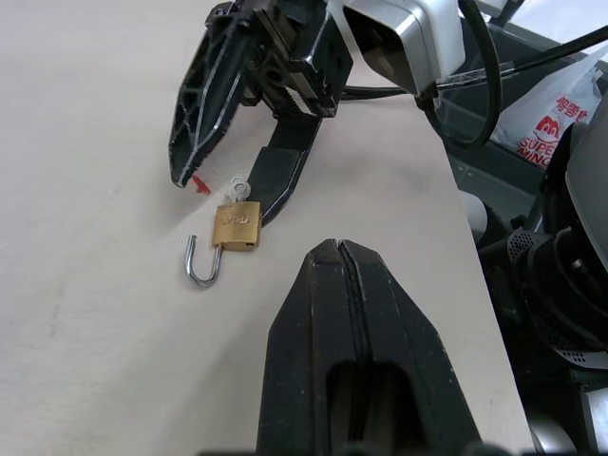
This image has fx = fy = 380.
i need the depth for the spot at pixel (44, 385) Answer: around 5.4 inches
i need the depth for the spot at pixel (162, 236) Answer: around 7.4 inches
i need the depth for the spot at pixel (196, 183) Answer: around 8.3 inches
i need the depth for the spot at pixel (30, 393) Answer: around 5.3 inches
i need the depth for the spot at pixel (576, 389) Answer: around 11.5 inches
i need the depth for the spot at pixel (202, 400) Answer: around 5.8 inches
